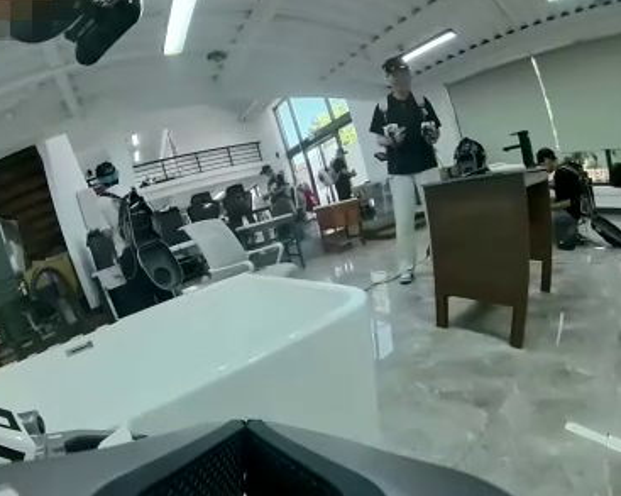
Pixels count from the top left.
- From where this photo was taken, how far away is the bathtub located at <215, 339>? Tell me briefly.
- Depth: 0.87 meters.
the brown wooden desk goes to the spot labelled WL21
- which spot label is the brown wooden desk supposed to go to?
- it should go to the spot labelled WL21.
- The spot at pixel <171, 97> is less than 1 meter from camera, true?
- Nope.
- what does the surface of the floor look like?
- it's shiny and greyish with a marbled, veiny look.
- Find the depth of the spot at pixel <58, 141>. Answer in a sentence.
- The depth is 2.47 meters.
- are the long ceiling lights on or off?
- the long ceiling lights look like they're on.
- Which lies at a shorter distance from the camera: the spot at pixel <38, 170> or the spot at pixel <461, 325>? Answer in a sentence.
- That's the spot at pixel <461, 325>.
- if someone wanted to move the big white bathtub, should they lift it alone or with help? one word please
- help
